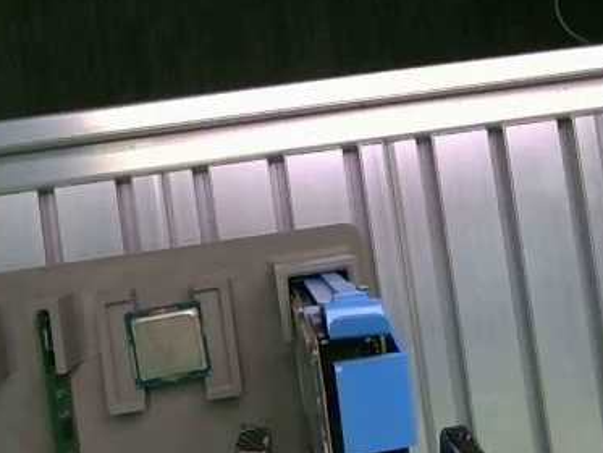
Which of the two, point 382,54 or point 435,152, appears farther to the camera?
point 382,54

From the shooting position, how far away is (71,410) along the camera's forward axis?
32.0cm

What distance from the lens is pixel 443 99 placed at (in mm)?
339

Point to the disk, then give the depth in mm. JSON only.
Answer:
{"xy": [349, 374], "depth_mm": 180}

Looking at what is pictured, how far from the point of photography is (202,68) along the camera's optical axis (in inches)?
43.49

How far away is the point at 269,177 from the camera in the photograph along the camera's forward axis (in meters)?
0.334

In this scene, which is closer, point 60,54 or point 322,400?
point 322,400

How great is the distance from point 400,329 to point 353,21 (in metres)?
0.886

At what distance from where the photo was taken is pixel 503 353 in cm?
34.3

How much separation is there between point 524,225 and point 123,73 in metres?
0.908

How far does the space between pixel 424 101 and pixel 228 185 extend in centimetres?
11.3

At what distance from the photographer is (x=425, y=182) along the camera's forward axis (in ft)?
1.115

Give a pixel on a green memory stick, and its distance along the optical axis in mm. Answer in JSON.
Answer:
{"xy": [60, 423], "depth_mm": 307}

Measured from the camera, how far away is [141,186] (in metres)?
0.330

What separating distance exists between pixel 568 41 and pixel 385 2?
1.144ft

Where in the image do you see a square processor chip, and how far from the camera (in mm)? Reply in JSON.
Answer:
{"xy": [167, 343], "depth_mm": 313}

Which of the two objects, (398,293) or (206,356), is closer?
(206,356)

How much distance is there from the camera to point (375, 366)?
0.181 m

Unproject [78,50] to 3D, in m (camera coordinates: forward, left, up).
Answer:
(1.094, 0.386, 0.304)

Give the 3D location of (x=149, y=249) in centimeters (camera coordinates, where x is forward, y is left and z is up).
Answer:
(32.5, 7.6, -1.1)
